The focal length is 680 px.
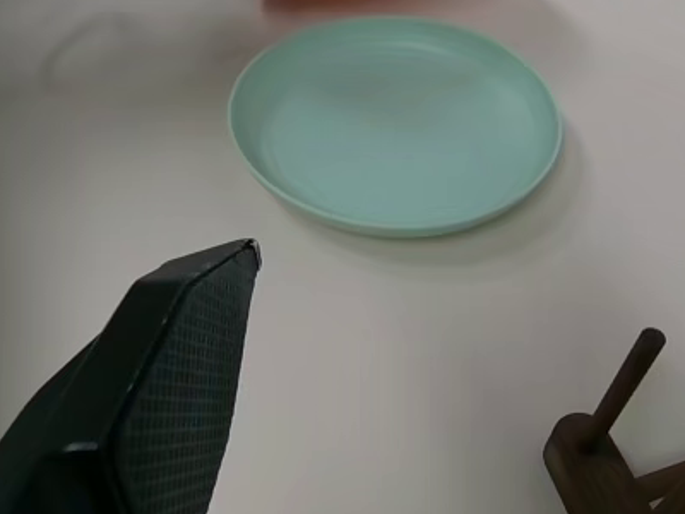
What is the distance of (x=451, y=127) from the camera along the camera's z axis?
391mm

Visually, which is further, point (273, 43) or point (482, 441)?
point (273, 43)

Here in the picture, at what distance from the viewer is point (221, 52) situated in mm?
438

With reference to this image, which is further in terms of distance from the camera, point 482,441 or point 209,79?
point 209,79

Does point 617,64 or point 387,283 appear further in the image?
point 617,64

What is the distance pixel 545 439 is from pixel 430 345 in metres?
0.062

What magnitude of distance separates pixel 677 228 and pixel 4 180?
0.356m

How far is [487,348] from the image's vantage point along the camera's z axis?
0.299 m

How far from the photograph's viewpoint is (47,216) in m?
0.352

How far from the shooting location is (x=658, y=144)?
384 mm

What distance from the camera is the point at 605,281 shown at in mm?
321

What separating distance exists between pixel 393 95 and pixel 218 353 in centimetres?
34.2

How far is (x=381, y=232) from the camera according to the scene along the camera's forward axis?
33.4cm

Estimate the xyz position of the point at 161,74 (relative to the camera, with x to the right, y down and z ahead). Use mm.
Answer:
(-112, -114, 424)

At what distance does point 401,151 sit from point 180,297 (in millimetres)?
311

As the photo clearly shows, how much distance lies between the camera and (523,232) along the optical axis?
0.341m

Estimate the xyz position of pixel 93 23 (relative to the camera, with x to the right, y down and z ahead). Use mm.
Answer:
(-167, -157, 458)

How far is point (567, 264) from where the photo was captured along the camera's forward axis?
328mm

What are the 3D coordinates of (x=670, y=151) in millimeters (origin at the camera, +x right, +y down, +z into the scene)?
(194, -62, 380)

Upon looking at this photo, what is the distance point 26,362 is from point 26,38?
248mm

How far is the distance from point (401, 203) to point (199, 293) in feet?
0.915
